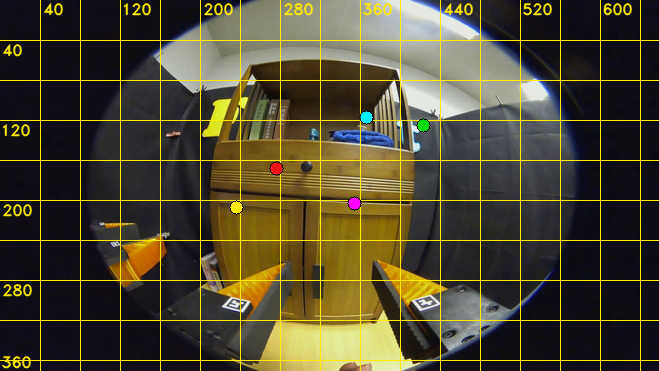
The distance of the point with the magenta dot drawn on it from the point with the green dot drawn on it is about 1.18 metres.
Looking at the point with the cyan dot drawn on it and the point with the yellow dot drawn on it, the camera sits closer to the point with the yellow dot drawn on it.
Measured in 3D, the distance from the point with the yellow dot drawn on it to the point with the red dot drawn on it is 0.16 metres.
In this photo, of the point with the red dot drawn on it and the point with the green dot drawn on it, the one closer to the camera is the point with the red dot drawn on it.
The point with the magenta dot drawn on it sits 0.38 metres from the camera.
